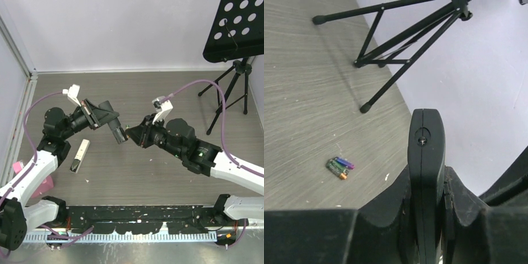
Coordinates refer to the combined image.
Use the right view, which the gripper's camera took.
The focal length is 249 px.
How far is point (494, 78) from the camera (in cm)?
76.1
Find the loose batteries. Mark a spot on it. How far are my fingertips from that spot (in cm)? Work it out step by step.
Where the fingertips would meet: at (426, 169), depth ≈ 14.9 cm
Loose batteries: at (340, 167), depth ≈ 45.9 cm
Ahead = object depth − fingertip depth = 45.9 − 14.9 = 31.0 cm
Right of the fingertips ≈ -16.7 cm
Down from the fingertips ≈ 3.4 cm
Distance = √(ahead² + right² + down²) = √(31.0² + (-16.7)² + 3.4²) = 35.4 cm
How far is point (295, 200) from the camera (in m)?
0.367
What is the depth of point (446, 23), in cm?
52.7
